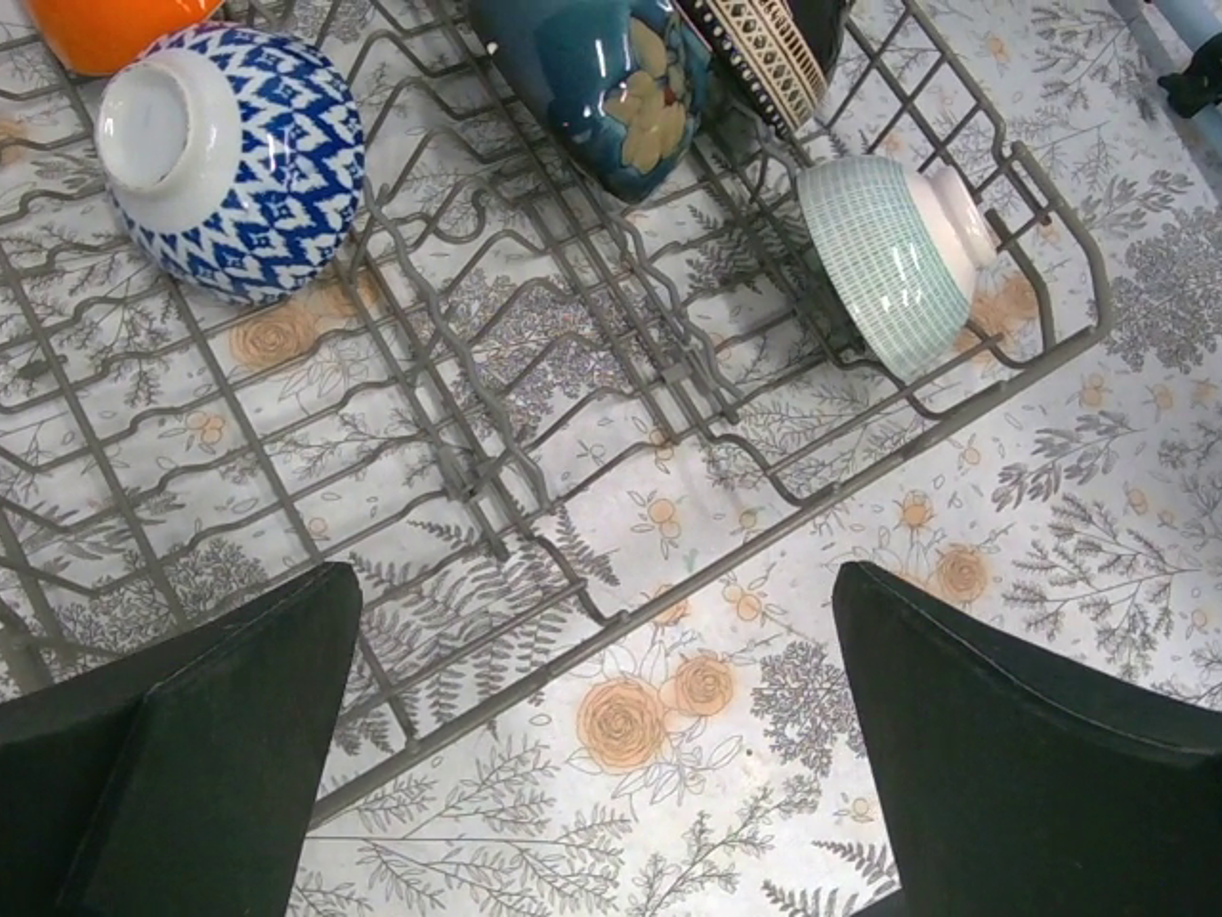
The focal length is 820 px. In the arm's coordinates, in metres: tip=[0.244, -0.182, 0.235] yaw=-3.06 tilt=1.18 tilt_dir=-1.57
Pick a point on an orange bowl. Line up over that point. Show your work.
Orange bowl: at (105, 48)
Where the gripper would land: (506, 659)
Error right in the image ~ -0.184 m
Error up in the image ~ 0.247 m
Image right, in the arm's axes = (cos(yaw), sin(yaw)) = (cos(-3.06), sin(-3.06)) = (-0.997, -0.082)
Image up, in the arm's axes = (-sin(yaw), cos(yaw)) = (0.082, -0.997)
Move = error right * image right + error up * image up = -0.184 * (-0.997, -0.082) + 0.247 * (0.082, -0.997) = (0.204, -0.231) m
Target = tip + move = (0.244, -0.182) + (0.204, -0.231) = (0.448, -0.413) m
Distance to move = sqrt(0.204**2 + (-0.231)**2) = 0.308 m
Lined up already (within 0.02 m)? 0.308 >= 0.02, so no
